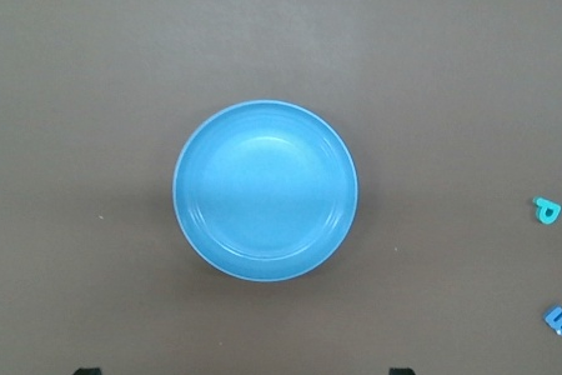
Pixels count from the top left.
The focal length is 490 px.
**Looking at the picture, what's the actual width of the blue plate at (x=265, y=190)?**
Looks like 0.198 m.

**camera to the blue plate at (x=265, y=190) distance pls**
It's roughly 0.538 m from the lens.

